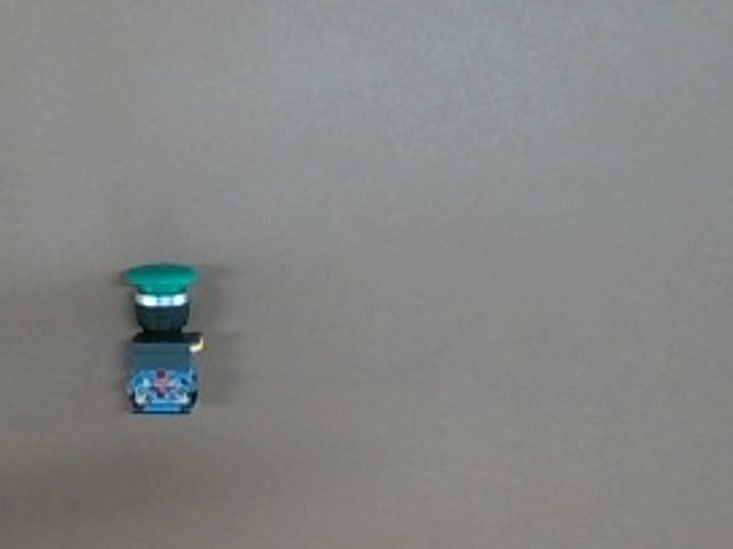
- how far away is the spot at pixel (590, 515) from the camera in this shot
- 619 millimetres
- Straight-line distance, the spot at pixel (361, 4) to the spot at pixel (534, 415)?
- 248 millimetres
- From the spot at pixel (371, 304), how far is the spot at pixel (504, 87)?
- 137 millimetres
- Distance, the spot at pixel (17, 488) to the spot at pixel (590, 515)?
- 336 millimetres
- At what distance from the camera does the spot at pixel (534, 415) appear?
- 608 millimetres
- The spot at pixel (371, 304): less than 1000 millimetres from camera? Yes or no?
- yes
